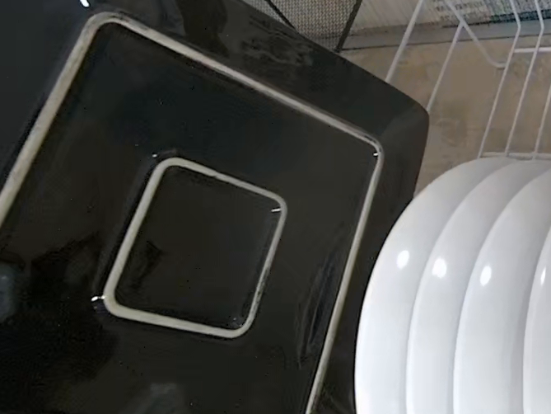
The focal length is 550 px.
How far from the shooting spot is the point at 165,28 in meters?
0.245

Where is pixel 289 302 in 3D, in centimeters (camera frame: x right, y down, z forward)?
(0.9, 3.9, 27.2)

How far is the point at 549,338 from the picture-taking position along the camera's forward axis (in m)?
0.205

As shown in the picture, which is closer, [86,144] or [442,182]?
[86,144]

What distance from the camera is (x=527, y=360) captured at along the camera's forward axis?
206mm

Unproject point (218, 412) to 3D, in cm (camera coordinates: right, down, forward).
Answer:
(-1.8, 7.7, 26.3)

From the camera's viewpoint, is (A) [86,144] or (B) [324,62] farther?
(B) [324,62]

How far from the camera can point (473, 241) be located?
243 millimetres

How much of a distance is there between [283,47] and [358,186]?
7.3 centimetres

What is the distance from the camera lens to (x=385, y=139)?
0.937 ft

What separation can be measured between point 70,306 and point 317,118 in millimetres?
116

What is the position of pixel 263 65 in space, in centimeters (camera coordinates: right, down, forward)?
(-0.5, -6.0, 26.2)

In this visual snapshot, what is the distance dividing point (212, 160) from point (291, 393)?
0.339 ft

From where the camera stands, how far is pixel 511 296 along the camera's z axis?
222 mm

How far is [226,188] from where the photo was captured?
0.260 m

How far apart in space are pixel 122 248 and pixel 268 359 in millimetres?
75

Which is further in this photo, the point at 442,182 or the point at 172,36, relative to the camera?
the point at 442,182

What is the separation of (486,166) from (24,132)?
0.191m

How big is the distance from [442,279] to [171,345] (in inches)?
4.40

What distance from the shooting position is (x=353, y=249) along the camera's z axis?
0.282m

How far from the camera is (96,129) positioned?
24.1 centimetres
